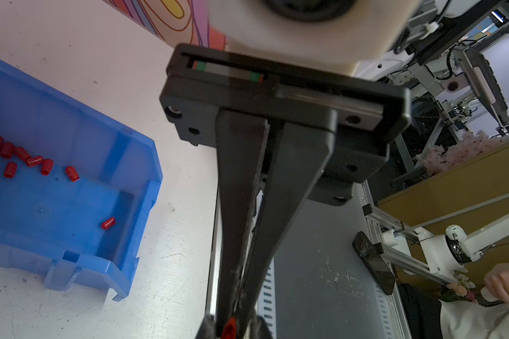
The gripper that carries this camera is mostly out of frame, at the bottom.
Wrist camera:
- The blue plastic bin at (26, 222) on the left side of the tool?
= Yes
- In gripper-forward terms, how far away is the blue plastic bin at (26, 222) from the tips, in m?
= 0.183
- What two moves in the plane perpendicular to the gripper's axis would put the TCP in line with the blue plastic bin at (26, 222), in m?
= left: 0.233; down: 0.084
